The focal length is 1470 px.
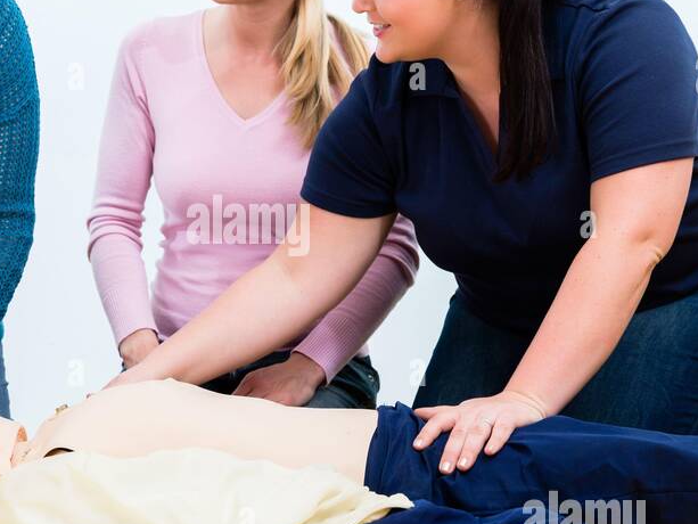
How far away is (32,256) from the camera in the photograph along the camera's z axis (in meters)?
3.45

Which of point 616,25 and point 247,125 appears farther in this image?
point 247,125

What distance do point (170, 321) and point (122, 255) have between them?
0.14 meters

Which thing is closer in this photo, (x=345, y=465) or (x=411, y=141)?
(x=345, y=465)

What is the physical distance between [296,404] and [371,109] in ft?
1.58

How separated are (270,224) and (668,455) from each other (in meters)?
0.96

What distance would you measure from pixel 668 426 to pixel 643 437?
43 centimetres

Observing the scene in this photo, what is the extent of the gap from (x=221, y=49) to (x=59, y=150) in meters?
1.09

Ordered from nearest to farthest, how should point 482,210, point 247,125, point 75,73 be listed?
point 482,210 → point 247,125 → point 75,73

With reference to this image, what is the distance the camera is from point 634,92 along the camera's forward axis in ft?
6.23

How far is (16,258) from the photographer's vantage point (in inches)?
81.7

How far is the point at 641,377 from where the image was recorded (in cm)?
207

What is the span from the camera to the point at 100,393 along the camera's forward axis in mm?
1772

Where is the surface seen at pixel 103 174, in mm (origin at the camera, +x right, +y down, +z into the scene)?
(-424, -150, 2518)

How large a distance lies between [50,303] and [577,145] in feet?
6.01

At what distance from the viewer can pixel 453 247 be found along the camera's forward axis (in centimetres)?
213

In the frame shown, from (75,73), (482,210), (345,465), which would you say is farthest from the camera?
(75,73)

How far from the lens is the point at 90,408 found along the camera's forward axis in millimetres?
1729

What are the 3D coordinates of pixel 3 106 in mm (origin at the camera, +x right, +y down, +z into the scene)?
(-496, -224, 2093)

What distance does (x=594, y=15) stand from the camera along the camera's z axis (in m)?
1.97

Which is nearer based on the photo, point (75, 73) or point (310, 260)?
point (310, 260)

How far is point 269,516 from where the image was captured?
154 cm

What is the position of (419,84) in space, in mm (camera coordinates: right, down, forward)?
(98, -248, 2081)
